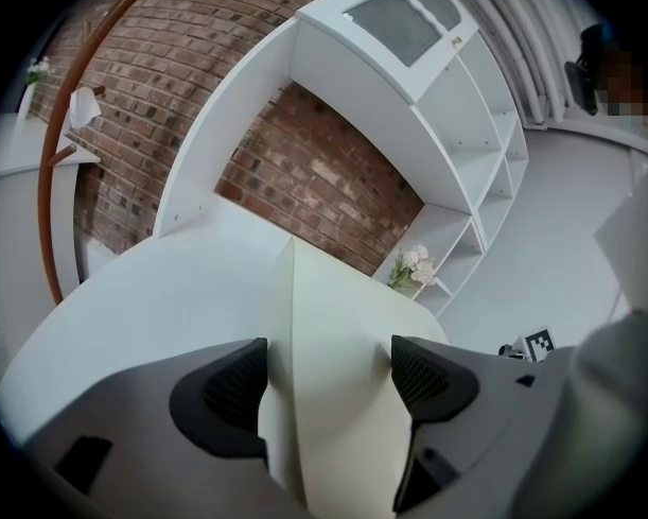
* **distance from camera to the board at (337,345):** 8.7 centimetres
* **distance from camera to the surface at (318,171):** 54.0 centimetres
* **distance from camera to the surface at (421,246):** 44.6 centimetres
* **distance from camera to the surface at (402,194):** 65.8 centimetres
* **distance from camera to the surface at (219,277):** 29.4 centimetres
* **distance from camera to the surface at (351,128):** 49.0 centimetres
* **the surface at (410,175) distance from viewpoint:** 50.2 centimetres
